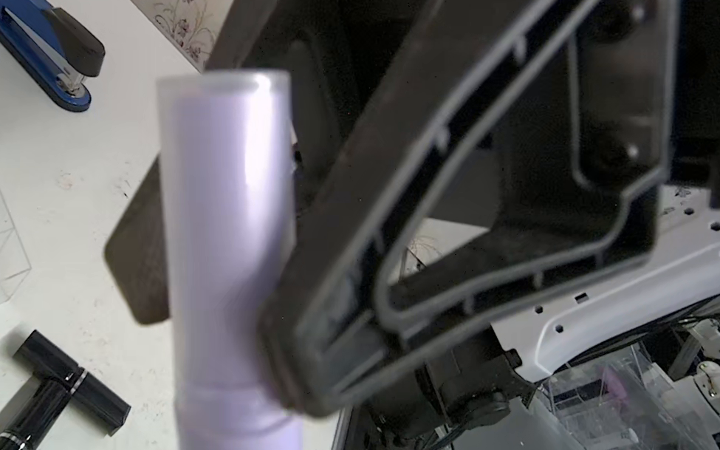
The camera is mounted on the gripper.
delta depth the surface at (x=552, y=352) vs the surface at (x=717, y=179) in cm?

Roughly 32.1 cm farther from the camera.

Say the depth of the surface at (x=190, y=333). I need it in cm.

Roughly 5.8 cm.

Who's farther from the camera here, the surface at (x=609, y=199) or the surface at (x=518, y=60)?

The surface at (x=609, y=199) is farther.

